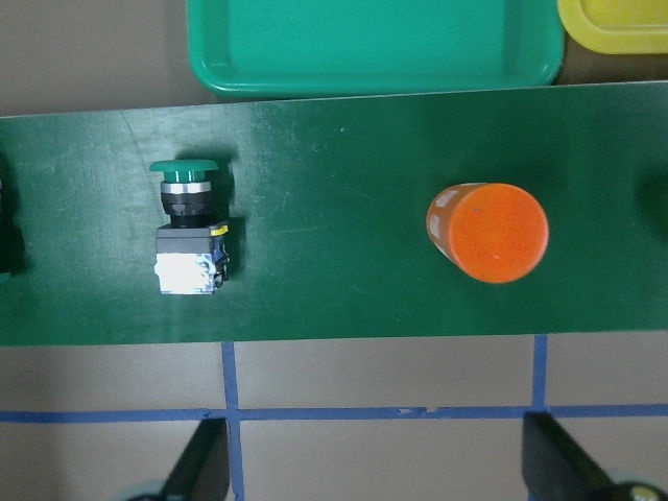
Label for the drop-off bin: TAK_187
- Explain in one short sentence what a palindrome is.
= A palindrome is a word or phrase that reads the same forwards and backwards.
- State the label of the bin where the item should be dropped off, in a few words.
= Bin TAK_187
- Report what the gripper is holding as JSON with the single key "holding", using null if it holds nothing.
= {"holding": null}
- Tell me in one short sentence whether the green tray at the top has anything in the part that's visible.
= The visible part of the green tray is empty.
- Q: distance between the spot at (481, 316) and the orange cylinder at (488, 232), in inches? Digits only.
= 4.0
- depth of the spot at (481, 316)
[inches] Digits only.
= 11.9
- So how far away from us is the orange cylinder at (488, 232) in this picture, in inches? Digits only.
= 8.5
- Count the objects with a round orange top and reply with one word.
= One
